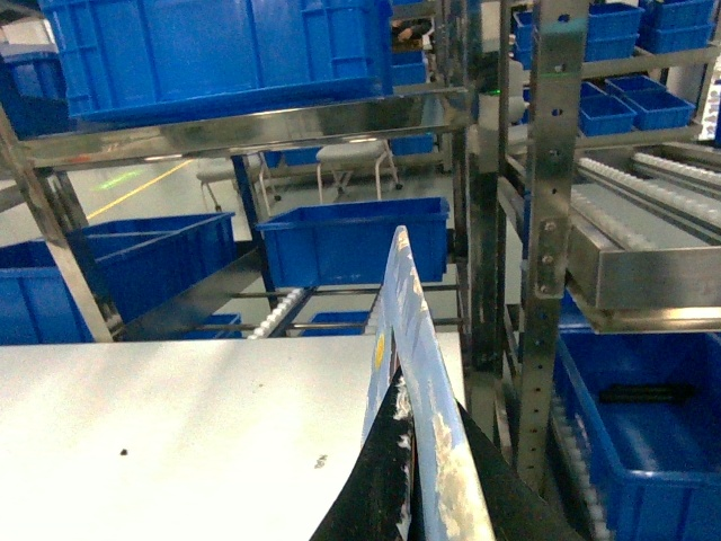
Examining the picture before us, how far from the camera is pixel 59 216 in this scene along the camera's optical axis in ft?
2.285

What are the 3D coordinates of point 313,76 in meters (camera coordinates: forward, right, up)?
(0.539, -0.068, 0.244)

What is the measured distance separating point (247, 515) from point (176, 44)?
551mm

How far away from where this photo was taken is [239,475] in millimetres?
510

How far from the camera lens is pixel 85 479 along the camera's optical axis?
534 mm

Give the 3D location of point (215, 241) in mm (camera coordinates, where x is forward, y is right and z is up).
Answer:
(1353, -464, 116)

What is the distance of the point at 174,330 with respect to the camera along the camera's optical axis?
3.271 feet

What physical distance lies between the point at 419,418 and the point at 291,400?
0.556 m

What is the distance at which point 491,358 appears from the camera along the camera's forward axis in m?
0.723

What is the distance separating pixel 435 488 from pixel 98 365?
2.659ft

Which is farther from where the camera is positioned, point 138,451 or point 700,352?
point 700,352

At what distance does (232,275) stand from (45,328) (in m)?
0.477

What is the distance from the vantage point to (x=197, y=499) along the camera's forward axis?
488 millimetres

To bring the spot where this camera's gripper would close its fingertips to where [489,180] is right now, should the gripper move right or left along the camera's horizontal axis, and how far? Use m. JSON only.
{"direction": "right", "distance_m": 0.143}

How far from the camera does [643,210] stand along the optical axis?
878mm

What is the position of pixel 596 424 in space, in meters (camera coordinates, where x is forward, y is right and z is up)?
(0.800, 0.402, -0.257)

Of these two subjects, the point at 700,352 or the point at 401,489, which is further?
the point at 700,352

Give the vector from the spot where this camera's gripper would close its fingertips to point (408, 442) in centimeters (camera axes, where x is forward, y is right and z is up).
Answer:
(-2.8, -0.3, -0.3)

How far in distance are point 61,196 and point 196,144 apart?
0.297m

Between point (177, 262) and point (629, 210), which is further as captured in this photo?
point (177, 262)

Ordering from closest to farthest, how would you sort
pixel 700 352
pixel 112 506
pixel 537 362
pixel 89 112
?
1. pixel 112 506
2. pixel 89 112
3. pixel 537 362
4. pixel 700 352

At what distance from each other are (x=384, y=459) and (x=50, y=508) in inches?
24.09

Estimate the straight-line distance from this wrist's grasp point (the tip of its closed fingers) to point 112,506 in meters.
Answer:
0.543

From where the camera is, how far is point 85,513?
1.616 ft

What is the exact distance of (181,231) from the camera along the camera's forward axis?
3.807 feet

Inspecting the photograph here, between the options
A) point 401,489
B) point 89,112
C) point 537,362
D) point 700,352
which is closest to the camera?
point 401,489

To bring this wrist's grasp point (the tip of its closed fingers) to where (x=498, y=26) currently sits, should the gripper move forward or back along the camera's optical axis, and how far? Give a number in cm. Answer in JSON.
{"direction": "forward", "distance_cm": 39.2}
